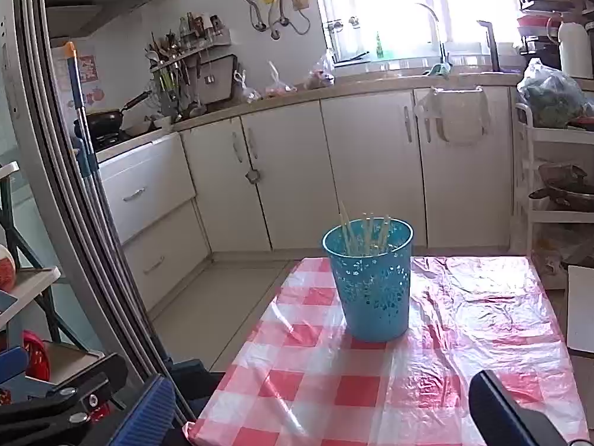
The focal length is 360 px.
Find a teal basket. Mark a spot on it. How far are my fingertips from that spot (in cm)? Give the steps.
Where the fingertips would meet: pixel (325, 375), depth ≈ 12.9 cm
Teal basket: pixel (373, 286), depth ≈ 48.5 cm
Forward = object depth - fingertip depth = 48.5 - 12.9 = 35.6 cm
Right of the fingertips ≈ 6.8 cm
Down from the fingertips ≈ -2.2 cm
Distance = √(forward² + right² + down²) = √(35.6² + 6.8² + (-2.2)²) = 36.3 cm
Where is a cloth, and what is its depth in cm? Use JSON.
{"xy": [317, 412], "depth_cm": 44.3}
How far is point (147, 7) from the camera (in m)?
1.586
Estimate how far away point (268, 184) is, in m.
1.575
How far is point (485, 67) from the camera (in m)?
1.438
